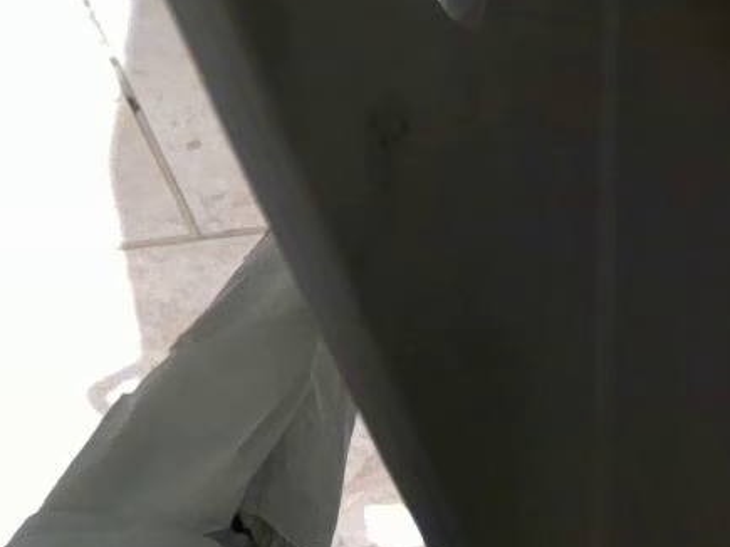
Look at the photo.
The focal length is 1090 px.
Prompt: Please determine how far apart the surface at (x=188, y=135) and the surface at (x=161, y=224) are.
Response: ~45 millimeters.

Prompt: Please determine how far apart the surface at (x=177, y=88) and the surface at (x=182, y=203) are.
Response: ~52 millimeters.

Prompt: Please determine how far apart the surface at (x=14, y=479) and the surface at (x=200, y=145) are.
Response: ~229 millimeters.

Prompt: Work out how much farther the surface at (x=14, y=479) lies from the camera than the surface at (x=200, y=145) does.
Response: ~140 millimeters.

Prompt: distance camera the surface at (x=177, y=88)
Response: ~425 millimeters.

